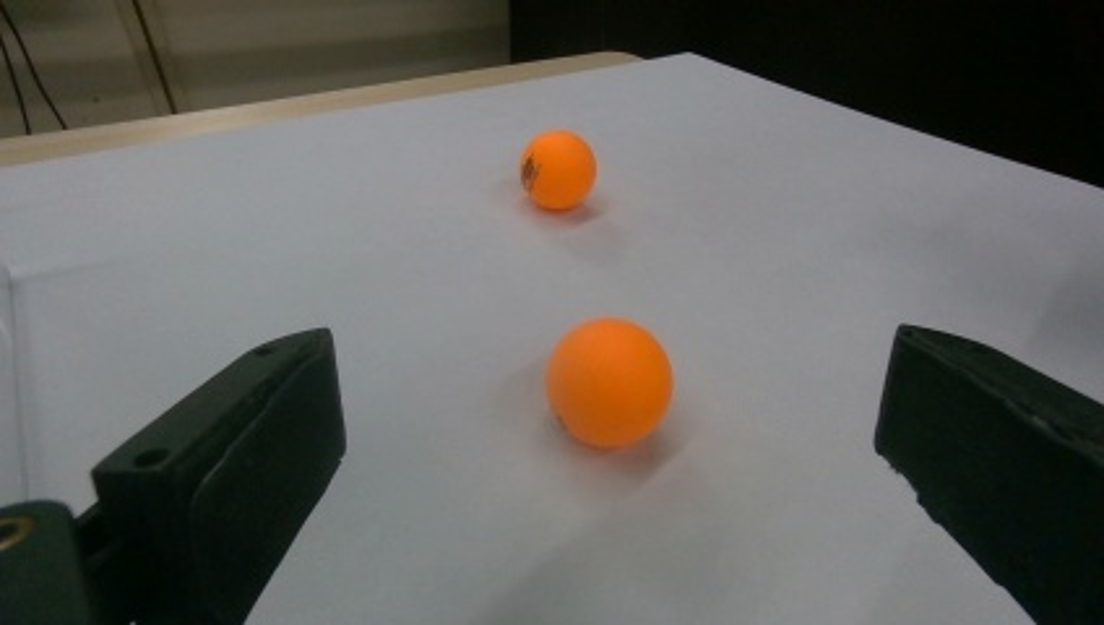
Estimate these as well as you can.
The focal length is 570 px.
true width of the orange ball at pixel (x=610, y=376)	1.5 in.
